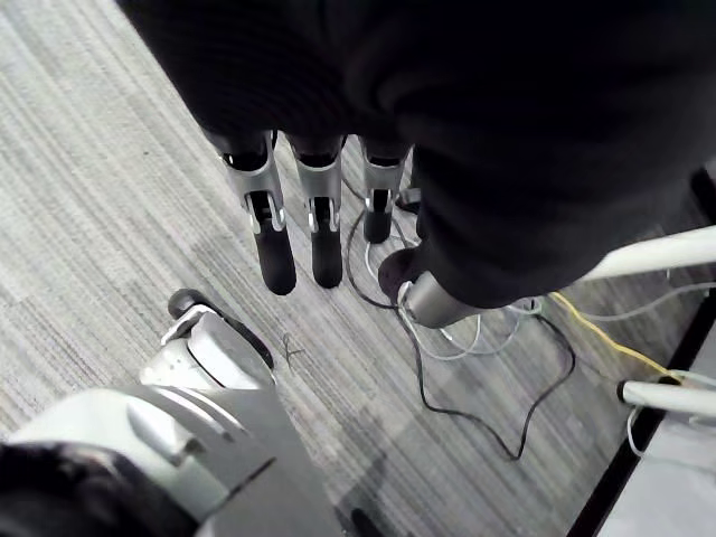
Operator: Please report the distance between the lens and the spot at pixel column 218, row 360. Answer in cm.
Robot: 26.7 centimeters.
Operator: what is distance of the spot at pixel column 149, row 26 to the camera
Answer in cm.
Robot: 6.0 centimeters.
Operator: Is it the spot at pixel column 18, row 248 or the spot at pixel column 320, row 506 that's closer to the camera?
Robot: The spot at pixel column 320, row 506.
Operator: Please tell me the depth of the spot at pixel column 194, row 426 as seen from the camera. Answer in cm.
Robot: 11.6 centimeters.
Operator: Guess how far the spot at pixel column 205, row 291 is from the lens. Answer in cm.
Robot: 56.2 centimeters.
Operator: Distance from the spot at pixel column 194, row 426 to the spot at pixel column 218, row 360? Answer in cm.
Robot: 16.3 centimeters.
